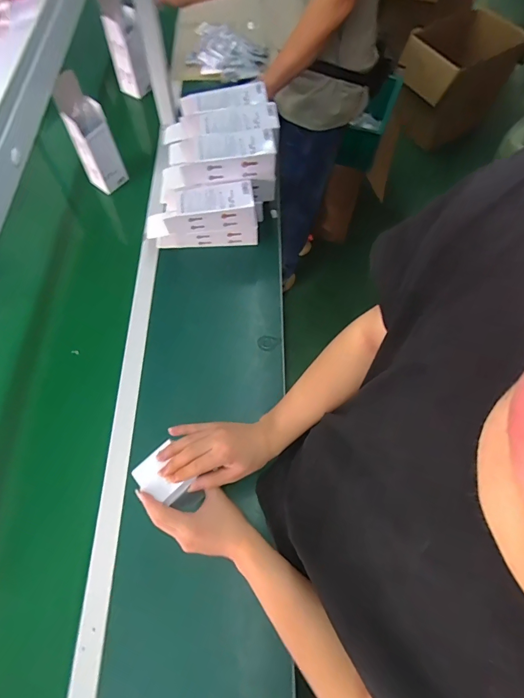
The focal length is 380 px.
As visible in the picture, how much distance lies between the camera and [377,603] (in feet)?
0.966

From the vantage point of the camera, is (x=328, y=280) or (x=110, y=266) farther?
(x=328, y=280)

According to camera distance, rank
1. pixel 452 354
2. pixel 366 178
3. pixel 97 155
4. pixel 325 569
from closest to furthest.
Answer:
pixel 452 354 → pixel 325 569 → pixel 97 155 → pixel 366 178

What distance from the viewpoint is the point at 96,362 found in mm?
1155

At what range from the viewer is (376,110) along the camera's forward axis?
1.471 metres

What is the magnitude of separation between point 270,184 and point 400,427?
2.251ft

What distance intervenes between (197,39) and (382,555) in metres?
1.452

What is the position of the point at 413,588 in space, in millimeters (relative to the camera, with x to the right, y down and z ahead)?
(105, 166, 260)

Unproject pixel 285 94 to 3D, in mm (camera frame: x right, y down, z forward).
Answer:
(63, -691, 1047)

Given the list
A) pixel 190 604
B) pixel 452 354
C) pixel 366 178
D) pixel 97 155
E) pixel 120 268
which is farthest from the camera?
pixel 366 178

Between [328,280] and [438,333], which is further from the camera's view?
[328,280]

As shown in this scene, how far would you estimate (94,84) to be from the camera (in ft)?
3.562

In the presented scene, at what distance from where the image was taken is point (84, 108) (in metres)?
0.827

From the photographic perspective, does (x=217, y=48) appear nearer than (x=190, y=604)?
No

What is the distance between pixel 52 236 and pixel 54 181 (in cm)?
17.0

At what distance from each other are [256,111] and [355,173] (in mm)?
801

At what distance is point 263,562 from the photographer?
1.627 feet

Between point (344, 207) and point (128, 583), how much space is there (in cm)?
152.9

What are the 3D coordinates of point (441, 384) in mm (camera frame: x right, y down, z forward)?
(124, 25, 262)

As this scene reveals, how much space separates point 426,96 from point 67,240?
187.1 centimetres

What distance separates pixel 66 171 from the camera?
118.8 centimetres

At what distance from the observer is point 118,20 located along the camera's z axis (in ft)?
3.203

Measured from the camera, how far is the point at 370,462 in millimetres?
343
